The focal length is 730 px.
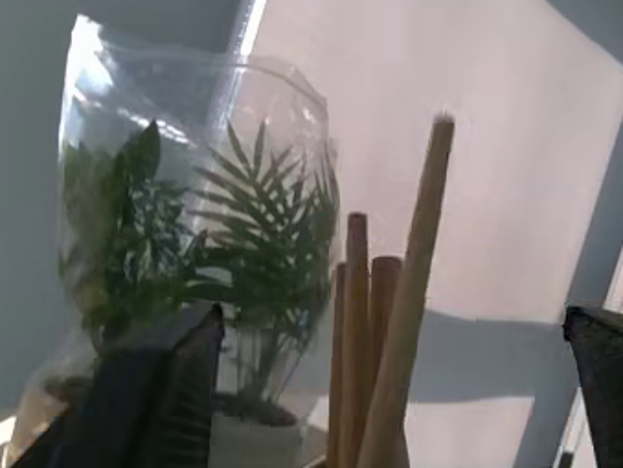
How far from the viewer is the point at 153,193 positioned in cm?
49.2

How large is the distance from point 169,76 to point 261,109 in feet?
0.215

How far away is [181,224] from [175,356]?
0.435 metres

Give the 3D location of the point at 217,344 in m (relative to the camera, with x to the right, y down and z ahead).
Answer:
(-0.013, 0.015, 0.100)

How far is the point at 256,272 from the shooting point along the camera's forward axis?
0.530 metres

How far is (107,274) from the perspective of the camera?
476mm

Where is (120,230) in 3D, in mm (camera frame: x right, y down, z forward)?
(-125, -2, 481)

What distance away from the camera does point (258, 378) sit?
0.553 m

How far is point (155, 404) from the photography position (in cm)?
7.1

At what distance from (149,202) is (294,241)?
0.363ft

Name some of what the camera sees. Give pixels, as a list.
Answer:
- chopsticks (375, 437)

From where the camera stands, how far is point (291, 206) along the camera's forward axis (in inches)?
21.08

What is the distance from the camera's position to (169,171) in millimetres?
498

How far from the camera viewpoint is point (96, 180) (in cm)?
48.1

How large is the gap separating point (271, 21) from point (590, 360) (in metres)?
0.908
